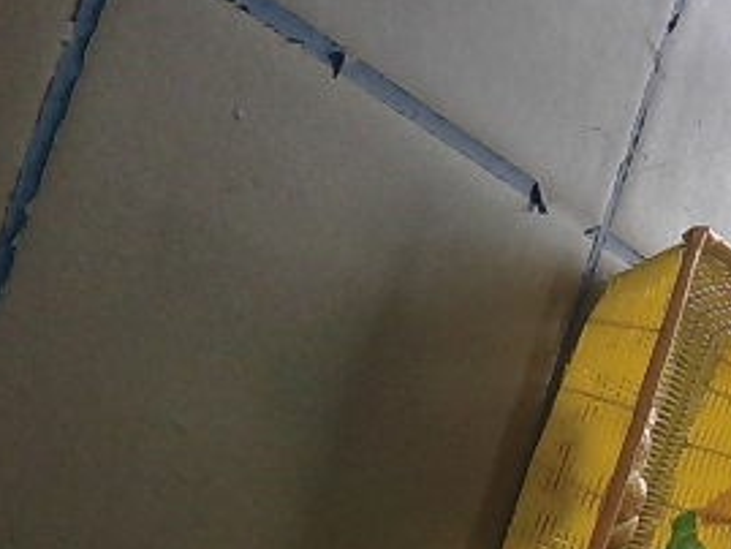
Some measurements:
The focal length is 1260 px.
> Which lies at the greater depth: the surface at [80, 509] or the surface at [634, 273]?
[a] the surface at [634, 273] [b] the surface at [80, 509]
a
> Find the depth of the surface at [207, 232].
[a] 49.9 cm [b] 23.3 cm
a
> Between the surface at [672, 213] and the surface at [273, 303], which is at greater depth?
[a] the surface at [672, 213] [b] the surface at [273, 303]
a
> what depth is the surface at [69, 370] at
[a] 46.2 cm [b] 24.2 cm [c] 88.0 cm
a
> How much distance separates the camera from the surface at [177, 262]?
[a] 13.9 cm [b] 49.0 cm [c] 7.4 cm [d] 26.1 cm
b
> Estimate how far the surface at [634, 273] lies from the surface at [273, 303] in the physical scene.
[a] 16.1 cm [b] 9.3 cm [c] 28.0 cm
c
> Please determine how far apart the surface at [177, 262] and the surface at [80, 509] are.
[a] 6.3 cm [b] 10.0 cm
b
